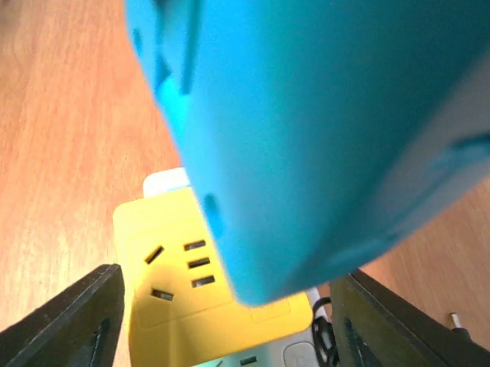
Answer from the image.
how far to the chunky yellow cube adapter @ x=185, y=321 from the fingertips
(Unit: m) approx 0.021 m
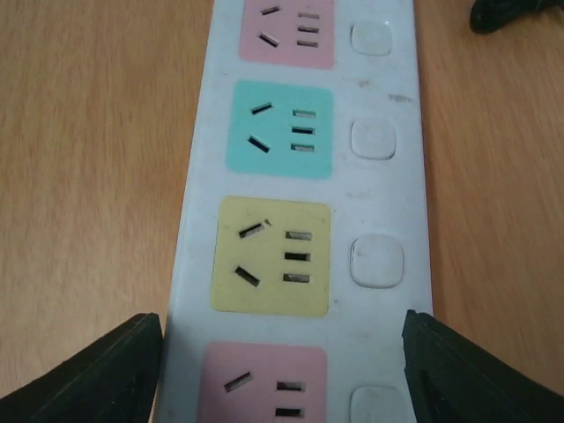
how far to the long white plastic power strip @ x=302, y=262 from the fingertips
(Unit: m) approx 0.020 m
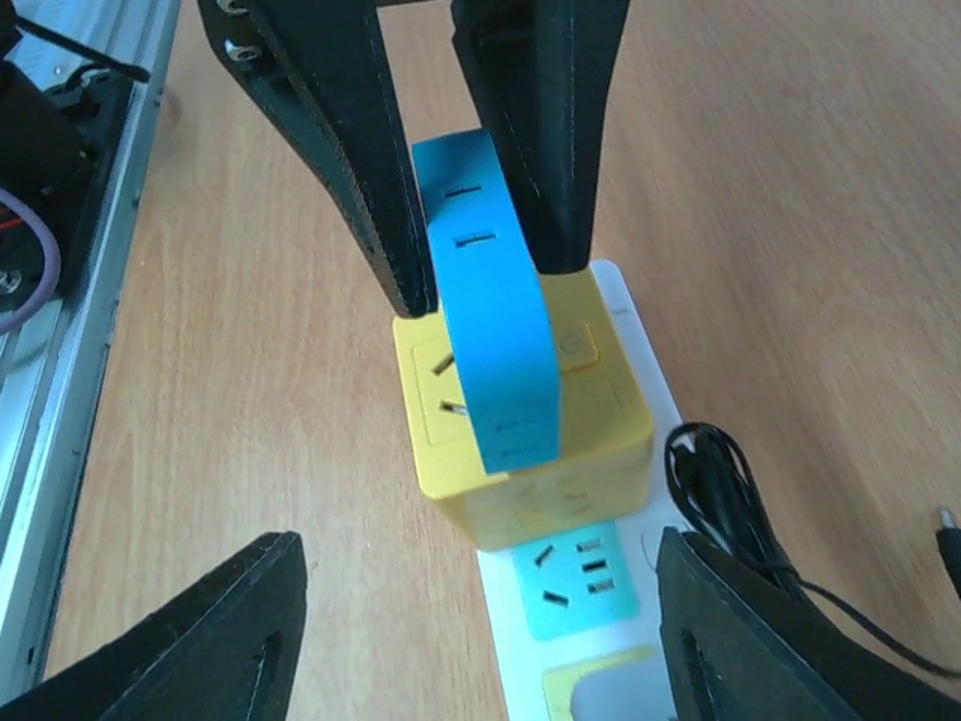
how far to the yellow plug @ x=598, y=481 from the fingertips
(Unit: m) approx 0.065 m
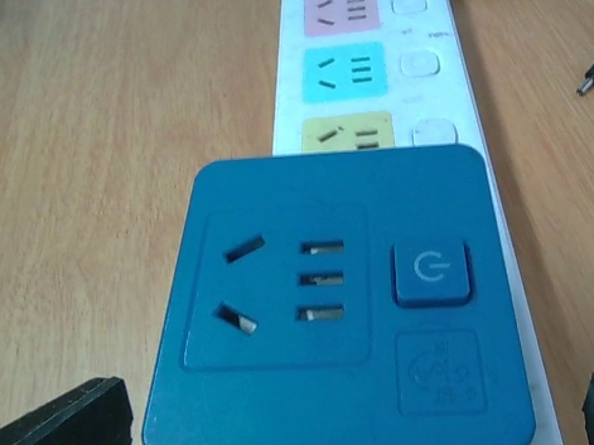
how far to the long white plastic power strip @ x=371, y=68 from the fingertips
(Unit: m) approx 0.145 m
